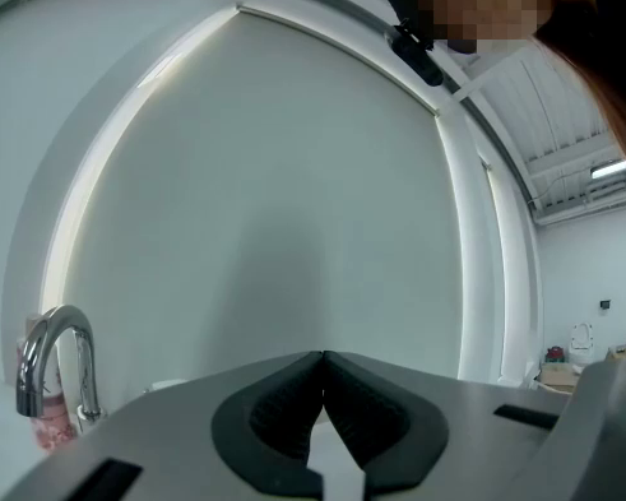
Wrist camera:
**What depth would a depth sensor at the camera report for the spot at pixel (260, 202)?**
524 millimetres.

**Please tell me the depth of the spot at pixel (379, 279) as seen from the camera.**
639 millimetres.

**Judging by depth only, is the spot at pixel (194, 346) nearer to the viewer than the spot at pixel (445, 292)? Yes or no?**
Yes.

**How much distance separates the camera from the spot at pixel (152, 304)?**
359 millimetres.

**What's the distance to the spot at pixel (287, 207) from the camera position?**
554 millimetres.

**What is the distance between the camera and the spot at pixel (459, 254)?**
944 millimetres.

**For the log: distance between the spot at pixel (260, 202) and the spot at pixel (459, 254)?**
1089 millimetres.

